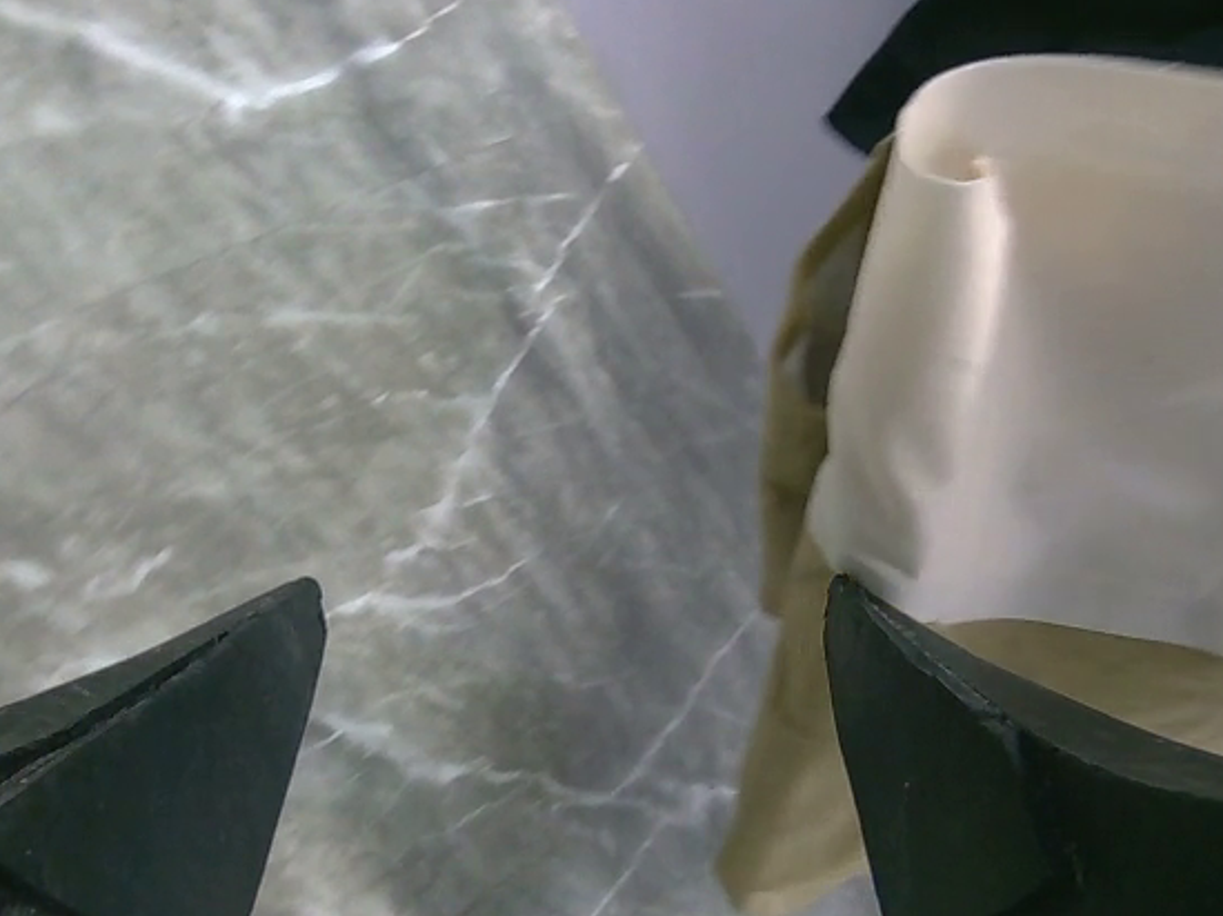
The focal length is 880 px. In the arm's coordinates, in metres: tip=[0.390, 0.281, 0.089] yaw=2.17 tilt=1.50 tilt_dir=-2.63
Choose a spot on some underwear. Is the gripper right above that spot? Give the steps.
Underwear: pixel (1068, 363)
Where the gripper would land: (290, 706)
Error right in the image ≈ 0.016 m
Error up in the image ≈ 0.018 m
Image right, in the arm's axes = (cos(yaw), sin(yaw)) = (cos(2.17), sin(2.17)) = (-0.564, 0.826)
Image up, in the arm's axes = (-sin(yaw), cos(yaw)) = (-0.826, -0.564)
Move = error right * image right + error up * image up = 0.016 * (-0.564, 0.826) + 0.018 * (-0.826, -0.564) = (-0.024, 0.003) m
Goal = tip + move = (0.390, 0.281) + (-0.024, 0.003) = (0.366, 0.284) m
Distance to move = sqrt((-0.024)^2 + 0.003^2) = 0.024 m
Lined up (within 0.02 m)? 0.024 >= 0.02, so no
